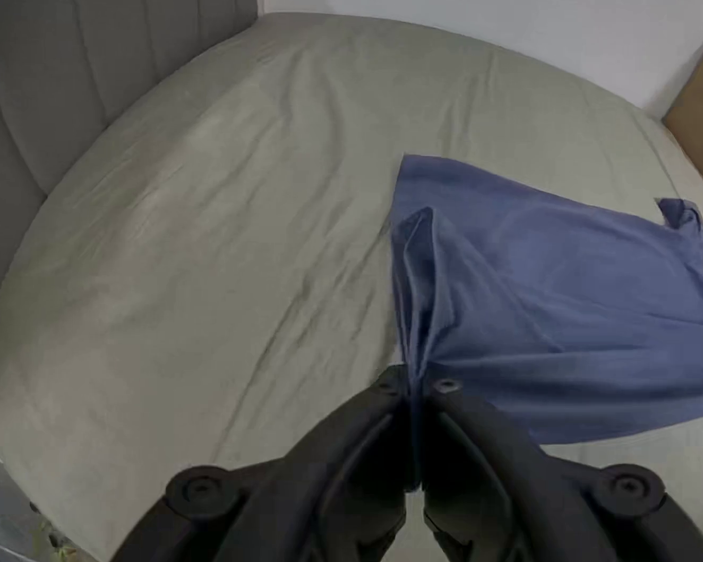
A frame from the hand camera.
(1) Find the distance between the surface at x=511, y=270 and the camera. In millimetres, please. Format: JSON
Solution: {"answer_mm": 276}
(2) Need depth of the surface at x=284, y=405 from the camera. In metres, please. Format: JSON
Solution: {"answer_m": 0.206}
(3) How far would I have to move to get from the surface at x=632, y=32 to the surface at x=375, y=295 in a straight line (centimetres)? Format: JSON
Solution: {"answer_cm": 113.3}
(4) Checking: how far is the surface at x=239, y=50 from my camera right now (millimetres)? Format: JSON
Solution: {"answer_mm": 502}
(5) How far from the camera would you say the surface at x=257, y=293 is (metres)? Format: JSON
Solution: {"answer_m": 0.245}
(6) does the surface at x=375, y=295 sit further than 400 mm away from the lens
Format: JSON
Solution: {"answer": false}
